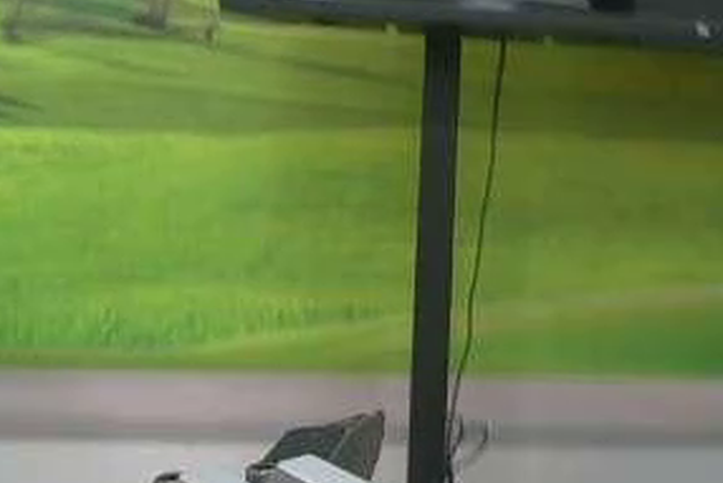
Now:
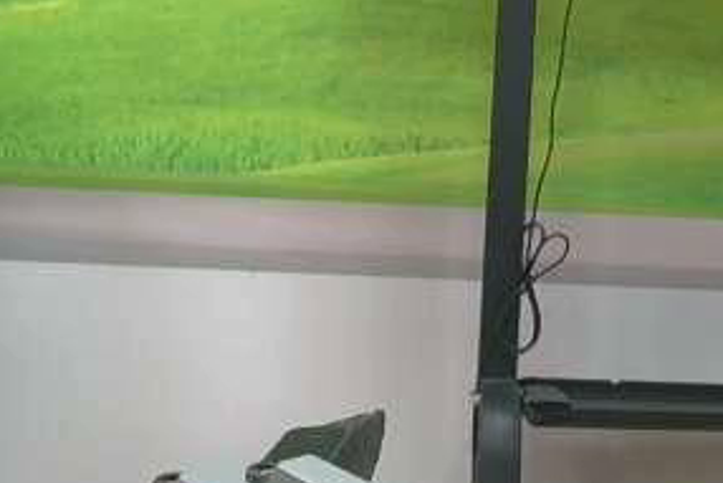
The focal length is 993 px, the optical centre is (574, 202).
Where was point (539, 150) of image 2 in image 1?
[463, 319]
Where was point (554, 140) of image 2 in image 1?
[478, 307]
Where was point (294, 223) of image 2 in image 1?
[228, 395]
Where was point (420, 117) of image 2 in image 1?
[351, 287]
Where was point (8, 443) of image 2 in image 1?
out of view
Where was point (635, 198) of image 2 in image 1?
[561, 360]
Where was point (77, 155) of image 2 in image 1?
[15, 334]
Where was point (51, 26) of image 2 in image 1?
out of view
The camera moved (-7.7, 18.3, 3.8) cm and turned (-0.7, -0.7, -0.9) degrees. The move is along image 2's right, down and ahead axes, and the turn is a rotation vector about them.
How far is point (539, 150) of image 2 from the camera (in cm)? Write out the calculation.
Same point in image 1: (463, 319)
Lens distortion: small
Without the rotation = (463, 319) rotated by (0.7, 0.7, 0.9) degrees = (474, 305)
Shift in y = 305 − 150 = 155 px
Pixels from centre = 305 − 202 = 103 px
Depth = (focal length × move down − pixels from centre × move ahead) / shift = (993 × 18.3 − 103 × 3.8) / 155 = (18171.9 − 391.4) / 155 = 17780.5 / 155 = 114.7 cm
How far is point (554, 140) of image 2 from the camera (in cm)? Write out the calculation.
Same point in image 1: (478, 307)
Lens distortion: small
Without the rotation = (478, 307) rotated by (0.7, 0.7, 0.9) degrees = (489, 293)
Shift in y = 293 − 140 = 153 px
Pixels from centre = 293 − 202 = 91 px
Depth = (focal length × move down − pixels from centre × move ahead) / shift = (993 × 18.3 − 91 × 3.8) / 153 = (18171.9 − 345.8) / 153 = 17826.1 / 153 = 116.5 cm
